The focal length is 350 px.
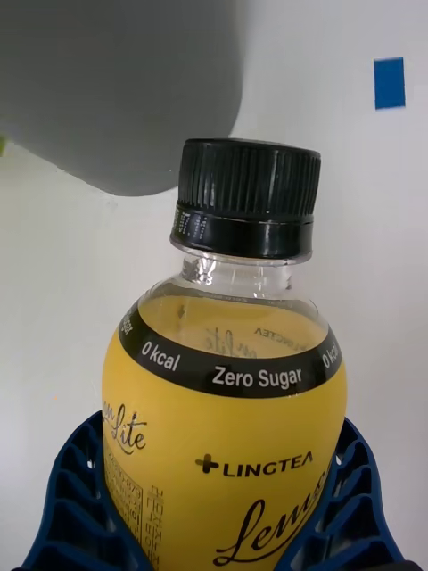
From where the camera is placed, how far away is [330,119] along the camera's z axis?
0.245 m

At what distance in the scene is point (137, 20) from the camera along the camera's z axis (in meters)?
0.130

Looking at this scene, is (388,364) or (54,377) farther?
(54,377)

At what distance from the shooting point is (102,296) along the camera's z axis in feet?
0.867

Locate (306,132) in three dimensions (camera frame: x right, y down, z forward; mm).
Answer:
(68, -111, 248)

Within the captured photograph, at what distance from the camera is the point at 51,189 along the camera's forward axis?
0.290m

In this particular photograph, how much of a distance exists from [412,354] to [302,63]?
0.716 ft

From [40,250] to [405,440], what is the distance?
0.291 m

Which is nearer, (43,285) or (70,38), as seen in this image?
(70,38)

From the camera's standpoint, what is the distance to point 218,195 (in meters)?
0.079

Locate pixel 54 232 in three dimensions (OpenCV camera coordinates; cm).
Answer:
(-12.6, -4.5, 28.2)

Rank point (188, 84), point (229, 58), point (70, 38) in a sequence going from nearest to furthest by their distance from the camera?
1. point (70, 38)
2. point (188, 84)
3. point (229, 58)

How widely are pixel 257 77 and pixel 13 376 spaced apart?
297 mm

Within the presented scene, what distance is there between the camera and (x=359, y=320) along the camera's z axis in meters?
0.221

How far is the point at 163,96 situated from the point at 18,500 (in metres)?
0.290

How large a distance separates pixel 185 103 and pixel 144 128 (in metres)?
0.027

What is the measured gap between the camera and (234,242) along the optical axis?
0.264 ft

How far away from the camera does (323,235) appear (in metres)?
0.234

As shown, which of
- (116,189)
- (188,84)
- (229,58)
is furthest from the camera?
(116,189)

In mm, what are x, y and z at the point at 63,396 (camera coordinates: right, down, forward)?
(-109, 81, 259)

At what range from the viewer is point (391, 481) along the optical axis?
0.204m

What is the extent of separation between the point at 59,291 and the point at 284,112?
217 mm

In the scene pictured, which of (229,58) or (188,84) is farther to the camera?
(229,58)
